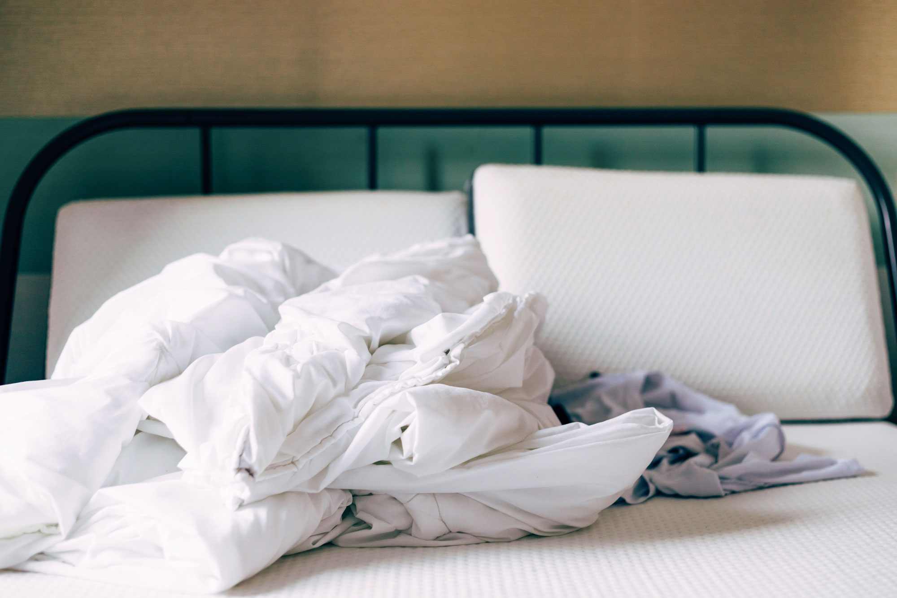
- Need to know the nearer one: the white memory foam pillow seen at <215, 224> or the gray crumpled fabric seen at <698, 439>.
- The nearer one is the gray crumpled fabric.
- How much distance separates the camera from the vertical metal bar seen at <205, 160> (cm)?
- Maybe 144.9 centimetres.
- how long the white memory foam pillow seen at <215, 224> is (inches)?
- Roughly 23.7 inches at its longest.
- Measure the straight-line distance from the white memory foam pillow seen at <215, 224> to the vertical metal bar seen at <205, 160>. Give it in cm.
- Around 20.2 centimetres.
